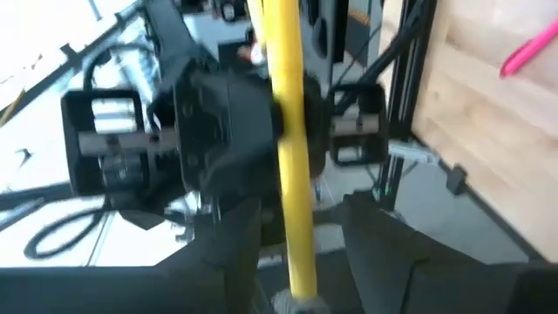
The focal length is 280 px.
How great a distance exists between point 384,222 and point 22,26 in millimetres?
3219

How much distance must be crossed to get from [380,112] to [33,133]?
316.4 cm

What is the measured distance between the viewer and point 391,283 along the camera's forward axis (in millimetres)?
71

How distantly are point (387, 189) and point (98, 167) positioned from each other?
28.90 inches

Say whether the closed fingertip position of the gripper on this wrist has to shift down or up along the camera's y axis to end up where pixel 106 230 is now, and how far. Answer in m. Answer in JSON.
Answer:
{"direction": "down", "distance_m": 0.772}

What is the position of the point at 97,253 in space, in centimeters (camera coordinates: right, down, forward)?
(-190.3, 100.7, 297.5)

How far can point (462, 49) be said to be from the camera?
1.446ft

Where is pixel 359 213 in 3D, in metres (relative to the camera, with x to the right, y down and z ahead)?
(0.026, 0.017, 0.088)

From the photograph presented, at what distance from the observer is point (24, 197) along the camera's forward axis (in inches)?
23.08

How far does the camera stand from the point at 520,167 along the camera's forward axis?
14.89 inches

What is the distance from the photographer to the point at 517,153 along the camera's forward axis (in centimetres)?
38.0

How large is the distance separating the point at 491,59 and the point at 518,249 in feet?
0.91

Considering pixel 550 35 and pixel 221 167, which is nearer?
pixel 221 167

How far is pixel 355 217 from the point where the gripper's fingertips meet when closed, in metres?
0.02

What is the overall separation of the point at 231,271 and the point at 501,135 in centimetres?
47.8

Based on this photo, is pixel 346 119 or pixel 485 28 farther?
pixel 485 28

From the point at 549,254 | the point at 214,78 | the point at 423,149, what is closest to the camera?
the point at 214,78

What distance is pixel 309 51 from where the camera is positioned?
1.06 metres

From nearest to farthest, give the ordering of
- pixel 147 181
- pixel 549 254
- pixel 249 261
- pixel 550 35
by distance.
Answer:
pixel 249 261 → pixel 147 181 → pixel 550 35 → pixel 549 254

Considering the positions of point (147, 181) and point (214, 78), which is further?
point (147, 181)

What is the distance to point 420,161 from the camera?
64.8 cm

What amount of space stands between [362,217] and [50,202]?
0.74m

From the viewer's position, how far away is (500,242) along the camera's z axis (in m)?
0.44

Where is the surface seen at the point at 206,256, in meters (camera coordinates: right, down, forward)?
(-0.015, 0.021, 0.061)

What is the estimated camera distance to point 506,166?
40.1cm

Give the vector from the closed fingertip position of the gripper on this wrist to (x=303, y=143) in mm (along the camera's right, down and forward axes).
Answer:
(-1, -23, -16)

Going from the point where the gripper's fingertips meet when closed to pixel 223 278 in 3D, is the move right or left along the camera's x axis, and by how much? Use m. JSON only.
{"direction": "left", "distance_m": 0.021}
